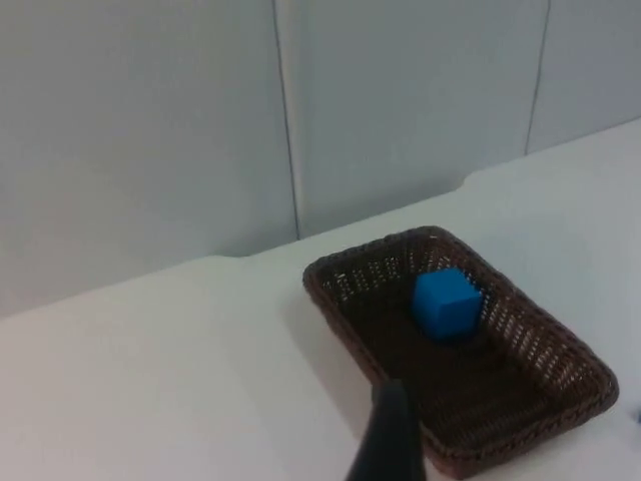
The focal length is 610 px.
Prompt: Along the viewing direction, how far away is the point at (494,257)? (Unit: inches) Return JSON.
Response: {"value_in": 31.7}

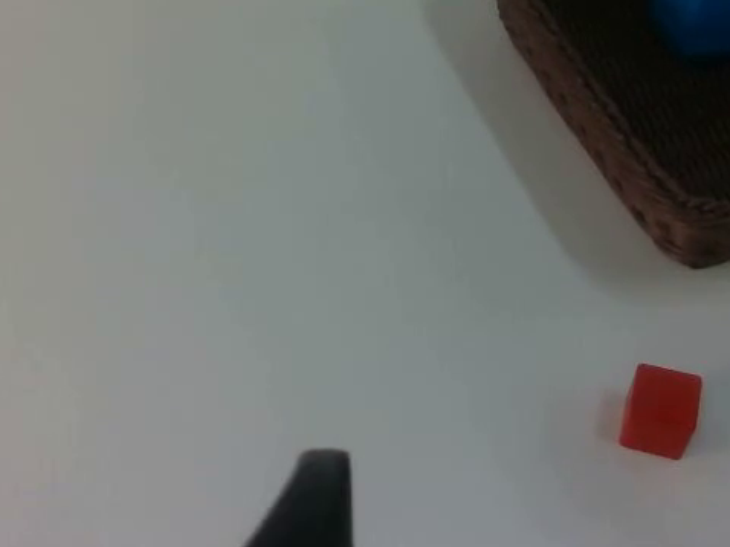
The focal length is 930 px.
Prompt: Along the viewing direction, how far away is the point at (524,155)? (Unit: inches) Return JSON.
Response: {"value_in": 22.7}

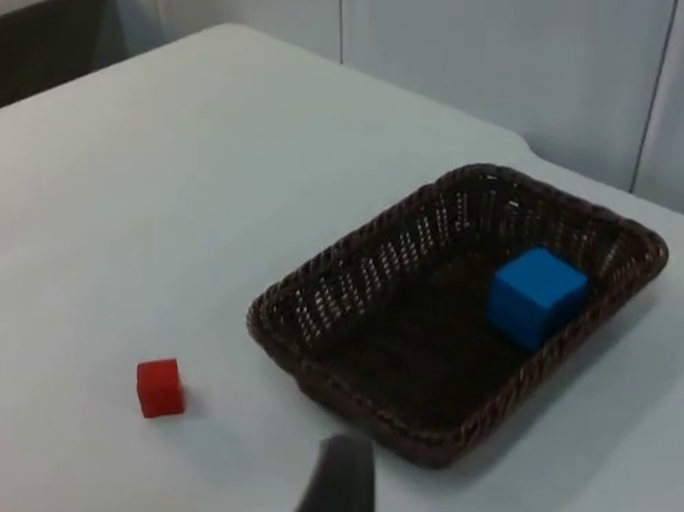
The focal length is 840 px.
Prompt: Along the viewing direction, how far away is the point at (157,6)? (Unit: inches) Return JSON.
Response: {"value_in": 51.8}

